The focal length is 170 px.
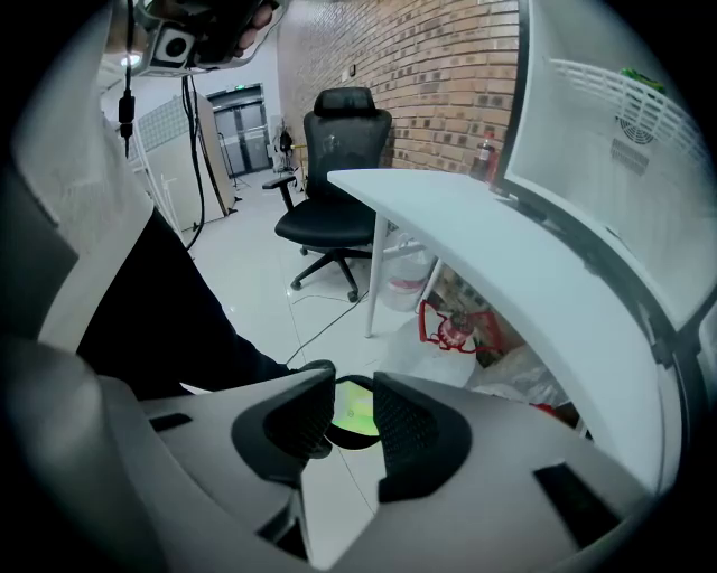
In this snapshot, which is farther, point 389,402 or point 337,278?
point 337,278

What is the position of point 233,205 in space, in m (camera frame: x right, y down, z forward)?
(-1.998, -1.299, 2.231)

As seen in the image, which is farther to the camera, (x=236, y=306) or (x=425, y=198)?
(x=236, y=306)

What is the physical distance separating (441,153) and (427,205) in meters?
0.72

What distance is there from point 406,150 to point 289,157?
462.8 centimetres

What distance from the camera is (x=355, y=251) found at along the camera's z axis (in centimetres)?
120.3

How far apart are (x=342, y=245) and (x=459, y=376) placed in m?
0.67

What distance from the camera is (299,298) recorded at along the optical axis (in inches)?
40.26

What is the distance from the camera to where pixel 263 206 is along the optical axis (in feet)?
6.99

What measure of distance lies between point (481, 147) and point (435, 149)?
34.9 cm

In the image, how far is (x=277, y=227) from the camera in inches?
30.78

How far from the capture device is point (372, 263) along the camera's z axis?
0.51 m

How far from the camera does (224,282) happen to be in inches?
43.06

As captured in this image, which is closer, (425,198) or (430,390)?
(430,390)

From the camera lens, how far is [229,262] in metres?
1.26

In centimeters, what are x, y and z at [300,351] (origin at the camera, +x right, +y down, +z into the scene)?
(-28.0, 33.5, 79.0)

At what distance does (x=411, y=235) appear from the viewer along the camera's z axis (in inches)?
5.91

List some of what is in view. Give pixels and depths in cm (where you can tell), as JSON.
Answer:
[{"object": "bin", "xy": [350, 441]}, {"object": "black office chair", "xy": [345, 148], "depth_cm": 82.2}]
